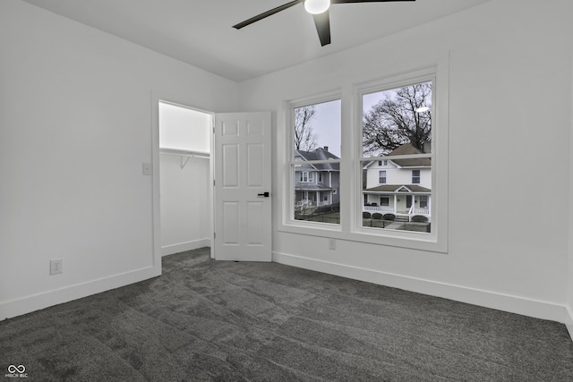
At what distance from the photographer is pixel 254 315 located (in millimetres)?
2406

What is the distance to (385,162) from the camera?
10.7ft

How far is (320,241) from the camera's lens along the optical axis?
3.63 meters

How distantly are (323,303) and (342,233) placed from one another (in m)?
1.03

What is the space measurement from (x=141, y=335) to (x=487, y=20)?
12.8 feet

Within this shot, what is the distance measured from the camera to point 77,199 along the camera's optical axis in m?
2.81

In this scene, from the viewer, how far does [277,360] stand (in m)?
1.79

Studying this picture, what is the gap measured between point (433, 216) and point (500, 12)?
1921mm

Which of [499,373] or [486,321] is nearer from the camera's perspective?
[499,373]

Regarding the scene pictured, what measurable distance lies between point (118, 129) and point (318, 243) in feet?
8.83

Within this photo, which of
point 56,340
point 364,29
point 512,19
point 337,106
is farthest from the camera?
point 337,106

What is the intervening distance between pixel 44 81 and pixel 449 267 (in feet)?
13.8

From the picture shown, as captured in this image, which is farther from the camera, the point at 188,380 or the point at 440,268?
the point at 440,268

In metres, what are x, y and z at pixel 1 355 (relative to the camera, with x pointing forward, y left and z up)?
(1.84, 1.86, -1.07)

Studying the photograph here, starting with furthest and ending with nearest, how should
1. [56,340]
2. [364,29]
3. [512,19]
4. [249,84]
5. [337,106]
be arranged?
[249,84] → [337,106] → [364,29] → [512,19] → [56,340]

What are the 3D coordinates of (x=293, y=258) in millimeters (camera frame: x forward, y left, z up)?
(3869, -92, -919)

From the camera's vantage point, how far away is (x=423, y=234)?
3014 millimetres

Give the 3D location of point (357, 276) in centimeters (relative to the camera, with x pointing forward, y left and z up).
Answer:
(329, -83, -100)

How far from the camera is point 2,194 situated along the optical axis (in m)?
2.36

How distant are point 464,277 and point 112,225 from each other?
362 cm

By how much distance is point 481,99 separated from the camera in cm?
257

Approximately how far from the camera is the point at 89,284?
2.88 metres

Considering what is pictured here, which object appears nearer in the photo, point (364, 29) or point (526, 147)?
point (526, 147)
